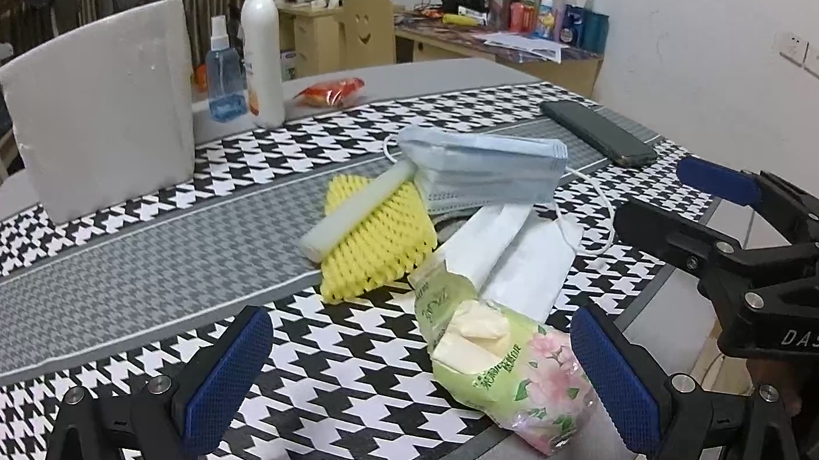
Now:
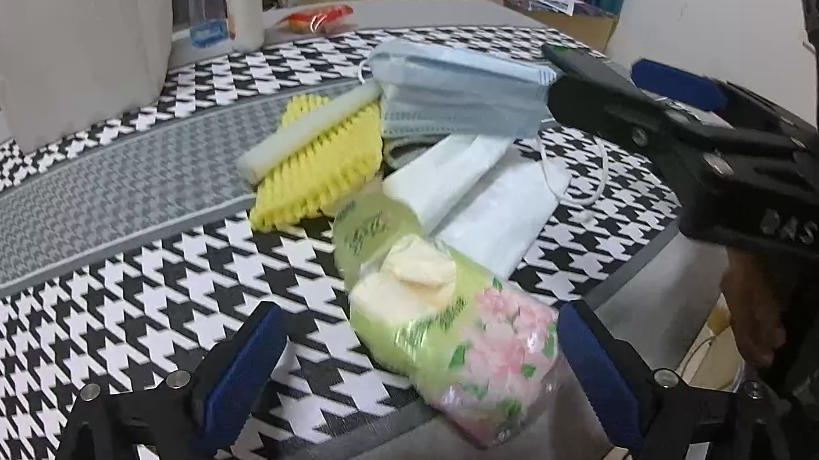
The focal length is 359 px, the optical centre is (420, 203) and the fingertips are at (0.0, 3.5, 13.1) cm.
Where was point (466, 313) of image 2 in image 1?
[522, 355]
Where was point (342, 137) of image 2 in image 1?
[390, 216]
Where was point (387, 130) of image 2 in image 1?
[431, 209]
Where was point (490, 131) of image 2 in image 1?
[514, 200]
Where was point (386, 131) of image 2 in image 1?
[430, 210]
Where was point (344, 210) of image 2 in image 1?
[421, 290]
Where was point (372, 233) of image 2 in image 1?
[439, 303]
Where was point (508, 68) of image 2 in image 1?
[529, 147]
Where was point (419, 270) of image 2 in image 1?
[480, 327]
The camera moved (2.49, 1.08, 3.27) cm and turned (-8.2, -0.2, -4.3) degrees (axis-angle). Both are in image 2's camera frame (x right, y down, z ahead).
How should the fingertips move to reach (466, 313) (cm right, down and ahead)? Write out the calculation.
In image 1: (522, 355)
Lens distortion: too large to triangulate
Depth by eye ≈ 11.2 cm
Right of the camera ≈ 1.5 cm
Down from the camera ≈ 3.6 cm
Offset = (right, down, depth) − fingertips = (1.5, 3.6, 11.2) − (0.0, 3.5, 13.1) = (1.5, 0.1, -1.9) cm
Would the fingertips close on that exact spot? yes
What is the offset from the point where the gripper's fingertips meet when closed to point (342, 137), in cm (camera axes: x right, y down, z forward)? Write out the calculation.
In image 1: (390, 216)
Lens distortion: small
Without the rotation = (390, 216) rotated by (8.2, 0.2, 4.3) degrees = (392, 162)
Disparity in x = 392 − 342 = 50 px
Pixels from centre = 392 − 420 = -28 px
Depth = (focal length × move right − pixels from centre × move ahead) / disparity = (359 × 2.49 − (-28) × 3.27) / 50 = (893.91 − (-91.56)) / 50 = 985.47 / 50 = 19.7 cm
Right of the camera = (x − centre x) × depth / focal length = (342 − 420) × 19.7 / 359 = -4.3 cm
Down from the camera = (y − centre y) × depth / focal length = (137 − 203) × 19.7 / 359 = -3.6 cm
Offset = (right, down, depth) − fingertips = (-4.3, -3.6, 19.7) − (0.0, 3.5, 13.1) = (-4.3, -7.1, 6.6) cm
Would the fingertips close on that exact spot? no
